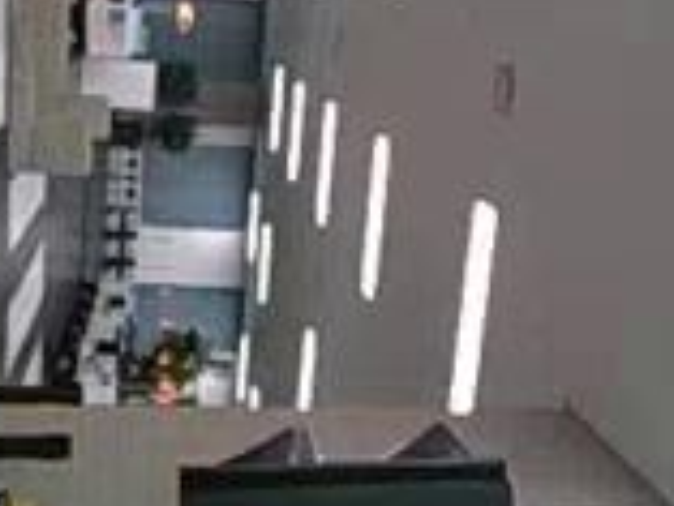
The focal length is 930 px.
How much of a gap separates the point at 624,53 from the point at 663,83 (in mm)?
324

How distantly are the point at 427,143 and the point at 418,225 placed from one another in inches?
20.41

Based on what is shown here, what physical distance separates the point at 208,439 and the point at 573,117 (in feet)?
6.28

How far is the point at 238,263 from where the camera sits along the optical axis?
12.81 metres

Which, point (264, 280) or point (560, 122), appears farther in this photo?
point (264, 280)

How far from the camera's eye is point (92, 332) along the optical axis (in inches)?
445.33

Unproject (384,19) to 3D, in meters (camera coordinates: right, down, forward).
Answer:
(0.367, -1.822, 7.146)

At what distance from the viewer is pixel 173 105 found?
1207.7 cm

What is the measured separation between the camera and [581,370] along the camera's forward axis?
356.3 cm

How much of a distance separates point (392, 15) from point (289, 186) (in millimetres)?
4537

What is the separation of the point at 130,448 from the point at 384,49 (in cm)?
476.1

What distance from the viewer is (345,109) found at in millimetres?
8431

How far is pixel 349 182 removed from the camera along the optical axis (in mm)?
7927

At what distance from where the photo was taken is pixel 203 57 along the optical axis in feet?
39.63

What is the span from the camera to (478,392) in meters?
4.70

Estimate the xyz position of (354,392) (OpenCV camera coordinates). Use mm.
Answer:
(140, 1101, 7468)

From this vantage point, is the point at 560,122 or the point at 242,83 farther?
the point at 242,83

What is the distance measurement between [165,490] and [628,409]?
5.159ft

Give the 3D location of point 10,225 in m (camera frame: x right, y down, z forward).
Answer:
(-2.423, -0.216, 6.992)

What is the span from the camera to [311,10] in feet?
33.91

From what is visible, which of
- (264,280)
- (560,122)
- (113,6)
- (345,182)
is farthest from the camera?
(264,280)

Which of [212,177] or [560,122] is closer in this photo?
[560,122]

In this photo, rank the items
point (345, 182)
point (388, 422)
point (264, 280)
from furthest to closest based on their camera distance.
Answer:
point (264, 280)
point (345, 182)
point (388, 422)
